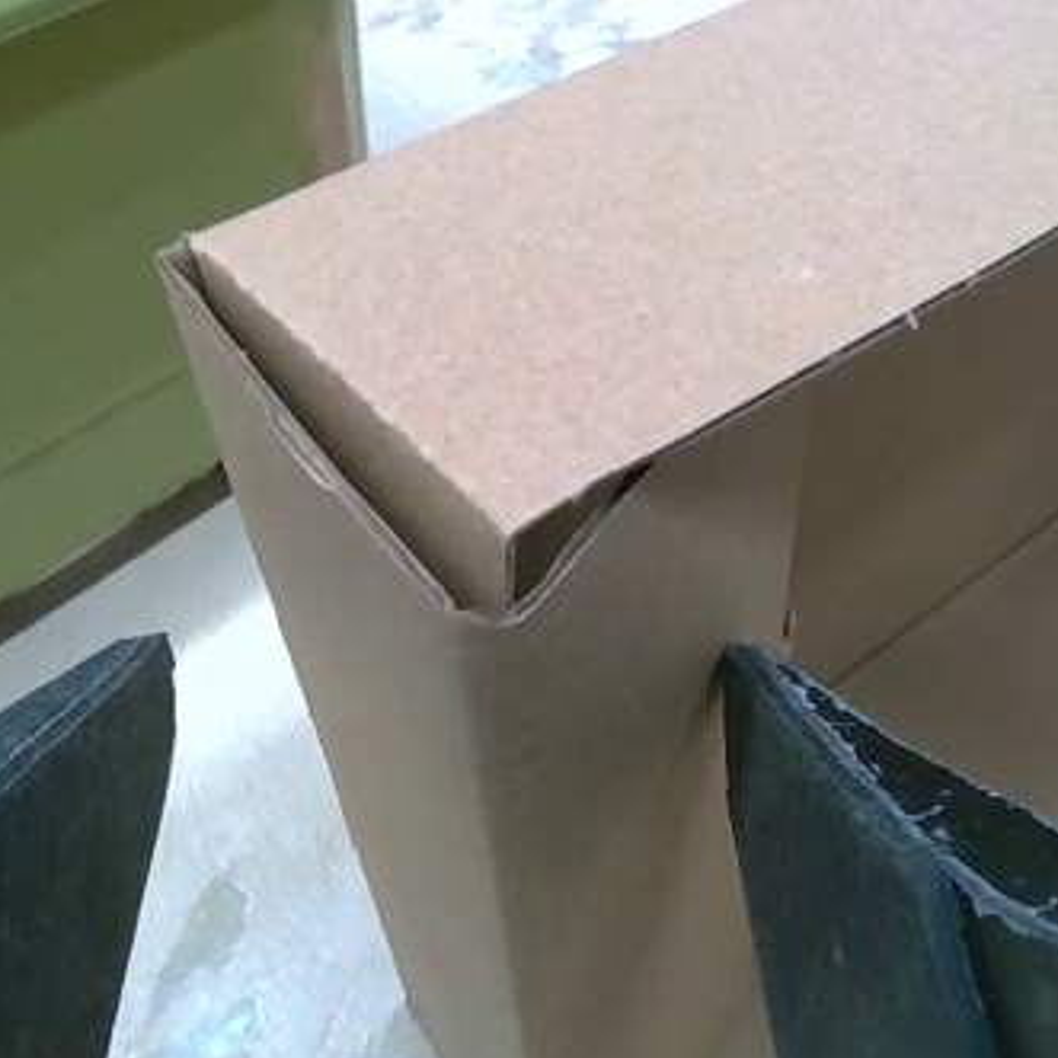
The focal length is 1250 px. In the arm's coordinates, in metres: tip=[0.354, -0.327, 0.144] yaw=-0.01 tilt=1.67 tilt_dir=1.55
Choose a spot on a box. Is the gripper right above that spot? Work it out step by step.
Box: at (746, 330)
Where the gripper would land: (447, 672)
Offset right in the image ≈ 0.032 m
Offset up in the image ≈ -0.006 m (as if seen from straight overhead; perspective puts the point's pixel above the landing spot)
Image right, in the arm's axes = (cos(yaw), sin(yaw)) = (cos(-0.01), sin(-0.01)) = (1.000, -0.010)
Image up, in the arm's axes = (-sin(yaw), cos(yaw)) = (0.010, 1.000)
Move = offset right × image right + offset up × image up = 0.032 × (1.000, -0.010) + (-0.006) × (0.010, 1.000) = (0.032, -0.006) m
New position = tip + move = (0.354, -0.327) + (0.032, -0.006) = (0.386, -0.333) m
Length of the move = √(0.032² + (-0.006)²) = 0.033 m
Lined up (within 0.02 m)? 0.033 ≥ 0.02, so no
